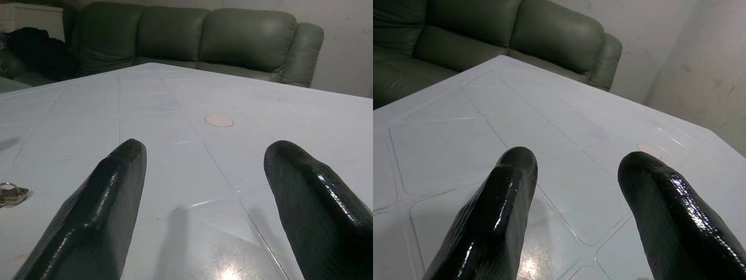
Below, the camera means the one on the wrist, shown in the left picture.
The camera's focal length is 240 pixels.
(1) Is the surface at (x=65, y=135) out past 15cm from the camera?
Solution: yes
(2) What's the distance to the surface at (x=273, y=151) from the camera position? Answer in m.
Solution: 0.098m
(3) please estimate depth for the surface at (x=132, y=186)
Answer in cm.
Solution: 7.9cm
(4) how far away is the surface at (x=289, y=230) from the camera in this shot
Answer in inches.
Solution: 3.2in
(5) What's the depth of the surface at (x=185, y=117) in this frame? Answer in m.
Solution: 0.408m
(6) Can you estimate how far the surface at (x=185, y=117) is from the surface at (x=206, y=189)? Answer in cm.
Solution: 19.5cm
